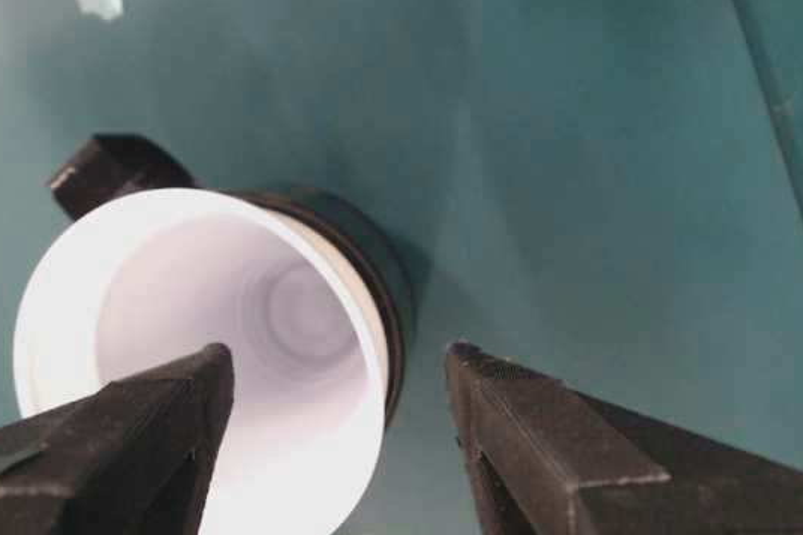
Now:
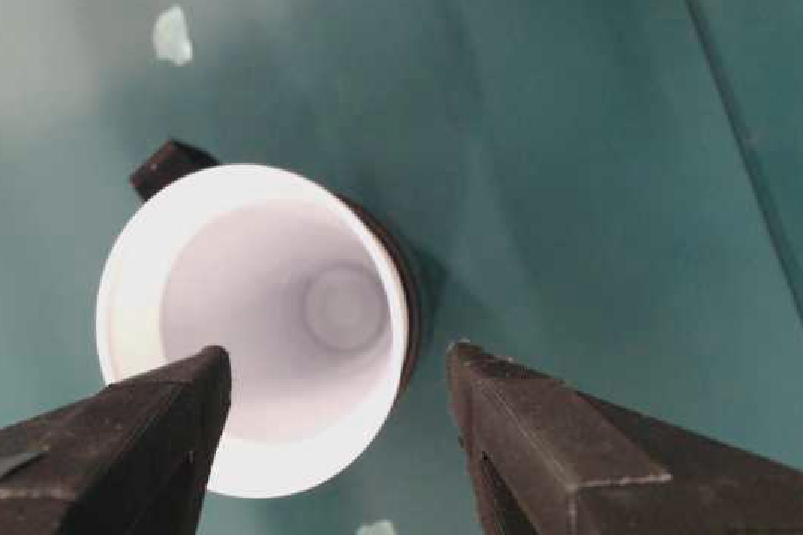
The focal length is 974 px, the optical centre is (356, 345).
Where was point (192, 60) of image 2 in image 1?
[122, 15]
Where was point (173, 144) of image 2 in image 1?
[98, 142]
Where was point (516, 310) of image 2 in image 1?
[510, 305]
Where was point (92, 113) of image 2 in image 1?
[8, 80]
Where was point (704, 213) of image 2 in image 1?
[728, 192]
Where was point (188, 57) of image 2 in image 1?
[117, 11]
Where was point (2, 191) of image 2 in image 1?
out of view
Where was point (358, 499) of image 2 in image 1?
hidden
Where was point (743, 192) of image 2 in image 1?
[773, 167]
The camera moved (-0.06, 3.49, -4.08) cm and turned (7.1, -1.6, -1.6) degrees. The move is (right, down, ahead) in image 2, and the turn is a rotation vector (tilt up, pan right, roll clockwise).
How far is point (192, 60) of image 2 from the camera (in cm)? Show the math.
In image 1: (122, 15)
Lens distortion: small
Without the rotation = (122, 15) rotated by (-7.1, 1.6, 1.6) degrees = (165, 141)
Disparity in y = 141 − 60 = 81 px
Pixels from centre = 141 − 345 = -204 px
Depth = (focal length × move down − pixels from centre × move ahead) ÷ disparity = (974 × 3.49 − (-204) × (-4.08)) ÷ 81 = (3399.26 − 832.32) ÷ 81 = 2566.94 ÷ 81 = 31.7 cm
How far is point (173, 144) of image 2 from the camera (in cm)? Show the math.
In image 1: (98, 142)
Lens distortion: small
Without the rotation = (98, 142) rotated by (-7.1, 1.6, 1.6) degrees = (135, 260)
Disparity in y = 260 − 144 = 116 px
Pixels from centre = 260 − 345 = -85 px
Depth = (focal length × move down − pixels from centre × move ahead) ÷ disparity = (974 × 3.49 − (-85) × (-4.08)) ÷ 116 = (3399.26 − 346.8) ÷ 116 = 3052.46 ÷ 116 = 26.3 cm
